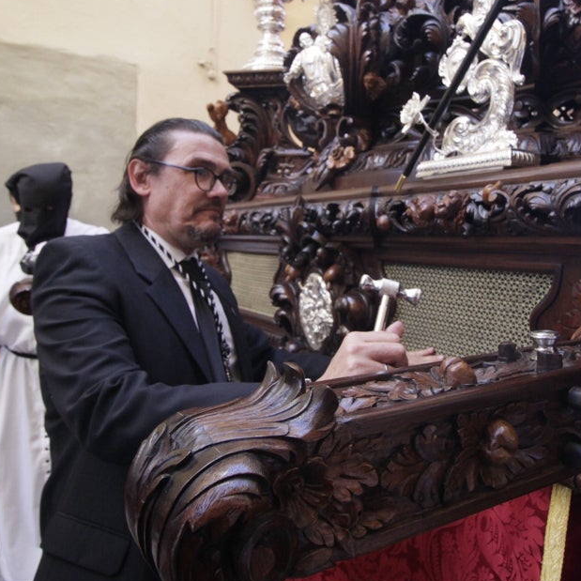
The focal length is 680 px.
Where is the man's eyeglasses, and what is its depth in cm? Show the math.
Location: (205, 175)
Endpoints: (146, 160), (236, 184)
Apparent size = √((236 − 146)² + (184 − 160)²) = 93 px
Actual size ≈ 19.4 cm
Depth = focal length × actual size / apparent size = 680 × 19.4 / 93 = 141.8 cm
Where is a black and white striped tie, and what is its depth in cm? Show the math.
Location: (207, 313)
Endpoints: (187, 257), (231, 380)
Apparent size = √((231 − 187)² + (380 − 257)²) = 131 px
Actual size ≈ 27.9 cm
Depth = focal length × actual size / apparent size = 680 × 27.9 / 131 = 144.8 cm
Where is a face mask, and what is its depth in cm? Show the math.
Location: (41, 201)
Endpoints: (34, 247), (45, 162)
Apparent size = √((45 − 34)² + (247 − 162)²) = 86 px
Actual size ≈ 29.0 cm
Depth = focal length × actual size / apparent size = 680 × 29.0 / 86 = 229.3 cm
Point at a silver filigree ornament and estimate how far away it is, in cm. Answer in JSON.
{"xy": [481, 76], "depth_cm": 145.0}
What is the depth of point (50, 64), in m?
3.23
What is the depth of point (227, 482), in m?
0.62
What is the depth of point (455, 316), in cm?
137.4
